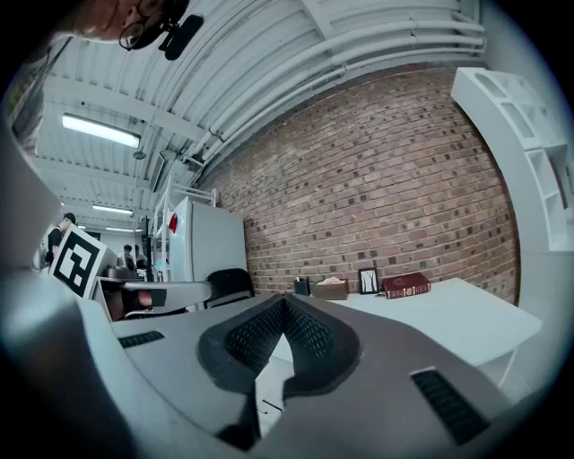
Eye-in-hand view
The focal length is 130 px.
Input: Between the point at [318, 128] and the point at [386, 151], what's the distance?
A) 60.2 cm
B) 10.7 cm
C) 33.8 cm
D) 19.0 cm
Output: A)
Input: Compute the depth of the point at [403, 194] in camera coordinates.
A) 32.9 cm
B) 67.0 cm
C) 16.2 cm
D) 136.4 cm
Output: B)
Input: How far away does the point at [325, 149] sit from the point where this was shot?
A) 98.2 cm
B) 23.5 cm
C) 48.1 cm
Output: A)
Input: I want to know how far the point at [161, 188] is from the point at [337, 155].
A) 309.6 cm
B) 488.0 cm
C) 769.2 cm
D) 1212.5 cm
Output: A)
